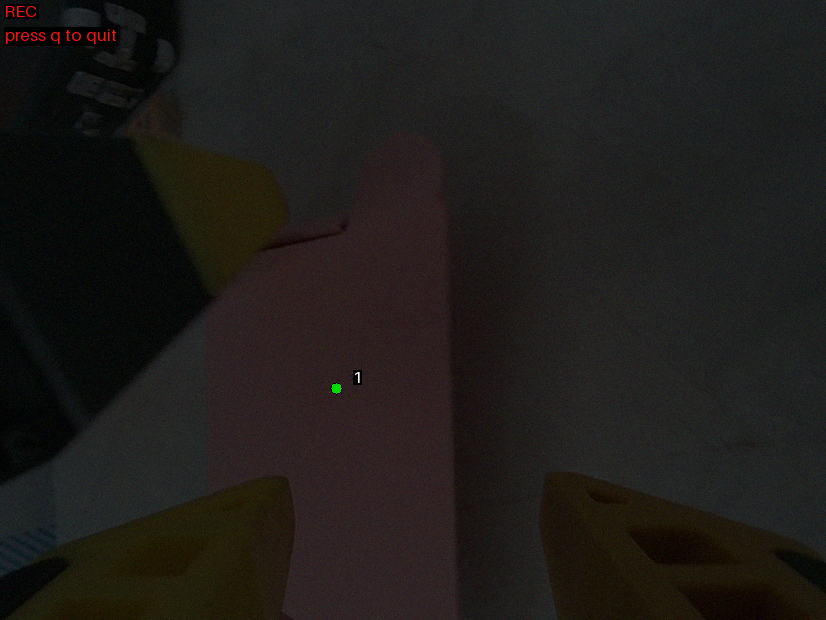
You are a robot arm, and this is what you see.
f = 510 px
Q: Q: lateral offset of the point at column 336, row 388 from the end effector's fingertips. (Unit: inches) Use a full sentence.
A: The off-center distance of the point at column 336, row 388 from the gripper centerline is 1.1 inches left.
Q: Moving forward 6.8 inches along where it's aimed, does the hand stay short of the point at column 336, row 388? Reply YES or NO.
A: NO
